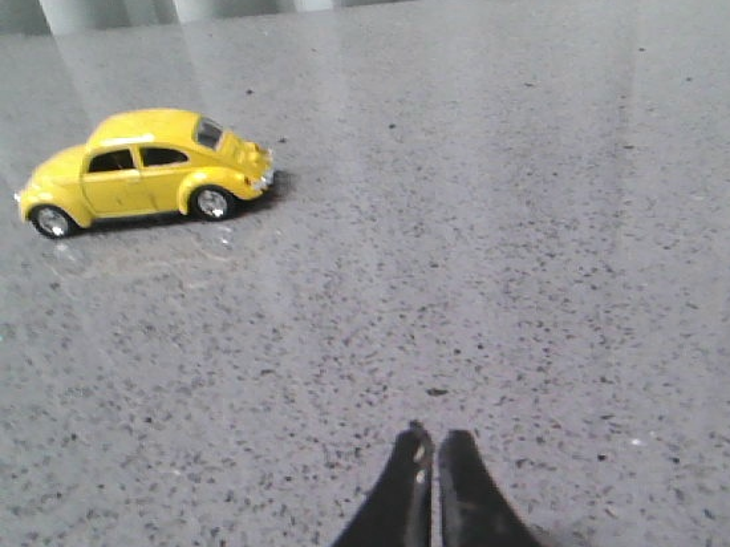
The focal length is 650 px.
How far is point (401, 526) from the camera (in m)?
0.082
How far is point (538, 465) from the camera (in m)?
0.166
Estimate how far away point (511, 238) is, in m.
0.254
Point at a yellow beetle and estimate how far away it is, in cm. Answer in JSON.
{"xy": [149, 161], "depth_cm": 27.6}
